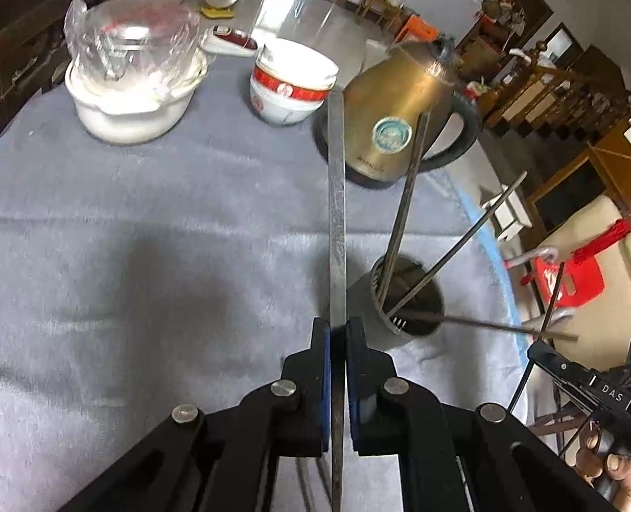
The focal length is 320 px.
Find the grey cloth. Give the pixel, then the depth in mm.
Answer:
(102, 252), 253 mm

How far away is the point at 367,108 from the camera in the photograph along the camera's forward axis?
14.44 inches

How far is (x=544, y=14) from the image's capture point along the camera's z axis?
8.854ft

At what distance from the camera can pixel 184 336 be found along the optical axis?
0.841 ft

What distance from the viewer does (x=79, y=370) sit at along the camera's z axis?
0.20 meters

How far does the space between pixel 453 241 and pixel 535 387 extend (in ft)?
4.61

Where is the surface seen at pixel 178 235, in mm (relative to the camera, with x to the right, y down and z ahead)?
(-140, -20, 298)

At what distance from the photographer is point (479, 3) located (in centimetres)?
289.6

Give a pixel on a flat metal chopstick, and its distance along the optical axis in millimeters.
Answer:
(336, 212), 112 millimeters

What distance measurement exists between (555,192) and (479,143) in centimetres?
91.9

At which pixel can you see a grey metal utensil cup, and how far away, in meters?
(401, 312), 0.265 meters

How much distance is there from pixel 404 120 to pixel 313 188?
0.15 m

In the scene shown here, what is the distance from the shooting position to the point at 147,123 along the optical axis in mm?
293

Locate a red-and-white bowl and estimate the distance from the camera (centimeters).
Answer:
(289, 87), 36.0 centimeters

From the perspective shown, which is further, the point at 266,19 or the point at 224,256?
the point at 266,19

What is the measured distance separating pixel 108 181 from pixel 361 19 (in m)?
4.29

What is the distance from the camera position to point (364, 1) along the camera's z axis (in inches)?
121.46

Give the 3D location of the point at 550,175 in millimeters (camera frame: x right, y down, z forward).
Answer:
(2043, -687, 2111)

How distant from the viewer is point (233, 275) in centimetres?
30.5

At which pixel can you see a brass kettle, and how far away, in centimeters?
(398,120), 36.5 centimeters

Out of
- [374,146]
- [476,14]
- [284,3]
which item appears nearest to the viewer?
[374,146]
